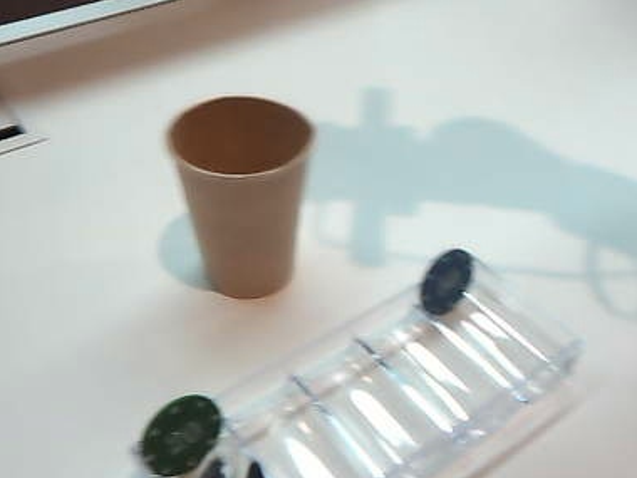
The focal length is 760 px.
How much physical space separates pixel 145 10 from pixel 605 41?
1.348ft

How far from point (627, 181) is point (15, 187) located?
0.400 metres

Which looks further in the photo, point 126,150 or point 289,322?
point 126,150

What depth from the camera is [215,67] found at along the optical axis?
609 millimetres

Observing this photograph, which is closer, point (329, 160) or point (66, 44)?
point (329, 160)

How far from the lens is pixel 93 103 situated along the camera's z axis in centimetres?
56.6

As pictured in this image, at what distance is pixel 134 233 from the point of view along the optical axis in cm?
45.8

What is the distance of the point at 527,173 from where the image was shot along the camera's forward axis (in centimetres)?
51.1

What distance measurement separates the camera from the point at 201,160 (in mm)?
410

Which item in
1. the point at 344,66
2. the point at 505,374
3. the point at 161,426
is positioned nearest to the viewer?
the point at 161,426

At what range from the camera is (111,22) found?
0.666 metres

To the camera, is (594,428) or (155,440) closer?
(155,440)

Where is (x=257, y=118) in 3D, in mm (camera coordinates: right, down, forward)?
(-33, -66, 408)

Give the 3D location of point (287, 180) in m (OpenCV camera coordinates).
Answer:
(-0.015, -0.028, 0.362)

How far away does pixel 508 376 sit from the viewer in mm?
384

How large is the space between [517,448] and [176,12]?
497mm

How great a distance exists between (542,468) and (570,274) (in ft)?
0.431

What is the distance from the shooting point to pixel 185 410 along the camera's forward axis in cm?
32.5

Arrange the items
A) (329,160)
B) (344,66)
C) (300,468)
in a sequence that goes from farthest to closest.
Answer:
(344,66), (329,160), (300,468)

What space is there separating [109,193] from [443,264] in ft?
0.731

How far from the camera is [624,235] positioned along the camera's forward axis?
465 mm

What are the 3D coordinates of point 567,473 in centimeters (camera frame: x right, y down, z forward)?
(10.9, 10.3, 34.5)

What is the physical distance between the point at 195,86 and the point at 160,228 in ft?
0.557
